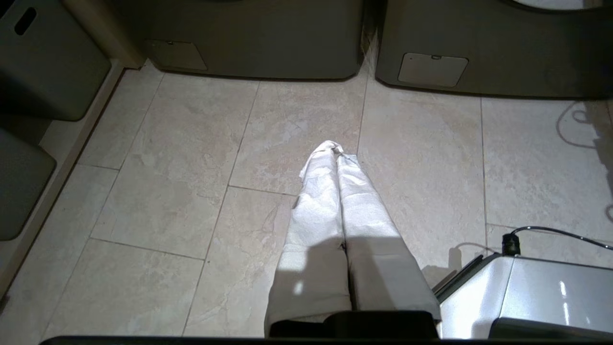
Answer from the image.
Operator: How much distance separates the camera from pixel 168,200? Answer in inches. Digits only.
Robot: 34.7
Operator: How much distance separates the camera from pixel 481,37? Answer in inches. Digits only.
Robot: 28.8
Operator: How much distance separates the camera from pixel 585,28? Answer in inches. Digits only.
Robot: 26.8
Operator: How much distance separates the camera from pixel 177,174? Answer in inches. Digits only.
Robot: 35.9
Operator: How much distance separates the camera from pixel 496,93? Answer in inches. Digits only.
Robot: 35.2
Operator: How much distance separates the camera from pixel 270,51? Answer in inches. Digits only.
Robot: 35.1
